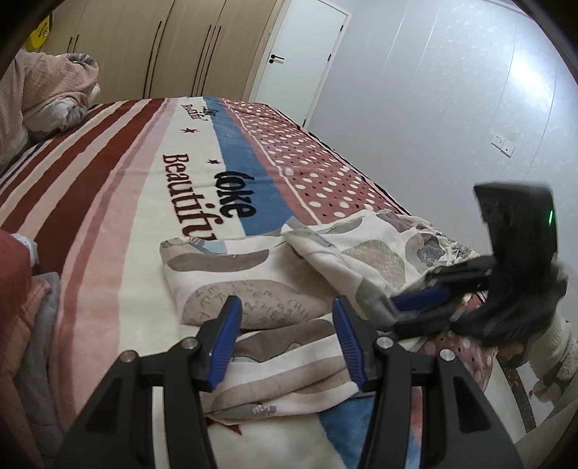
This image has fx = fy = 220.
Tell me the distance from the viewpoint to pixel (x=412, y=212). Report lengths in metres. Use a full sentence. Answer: Pixel (x=412, y=212) lies at roughly 1.58 metres from the camera.
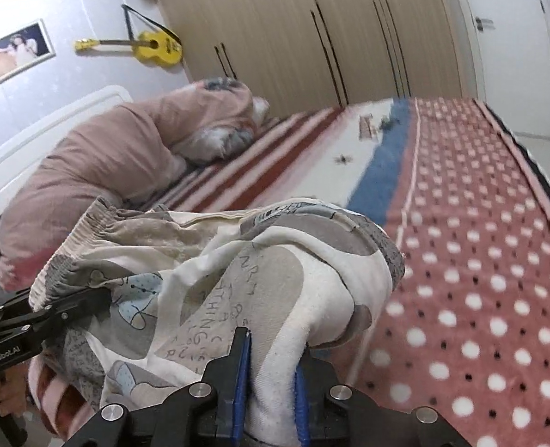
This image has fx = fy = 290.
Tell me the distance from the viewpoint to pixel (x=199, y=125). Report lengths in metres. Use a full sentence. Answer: Pixel (x=199, y=125) lies at roughly 0.97 metres from the camera.
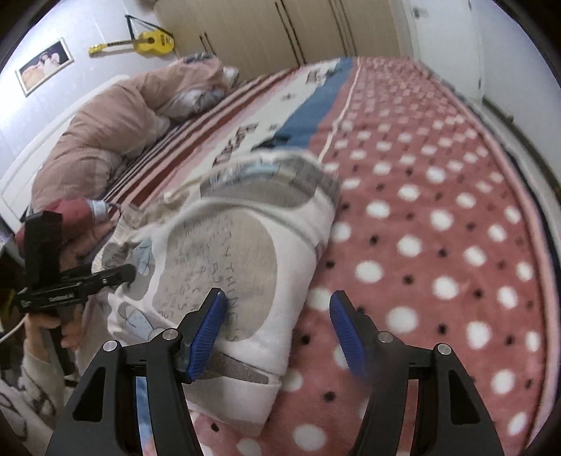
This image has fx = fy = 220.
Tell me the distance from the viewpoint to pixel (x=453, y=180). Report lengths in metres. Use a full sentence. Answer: Pixel (x=453, y=180) lies at roughly 0.15 metres from the camera.
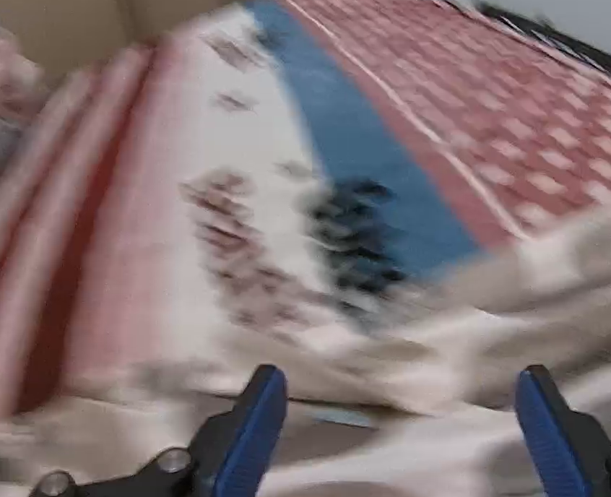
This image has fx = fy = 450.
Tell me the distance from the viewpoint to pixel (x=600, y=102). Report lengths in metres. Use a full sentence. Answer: Pixel (x=600, y=102) lies at roughly 0.37 metres from the camera.
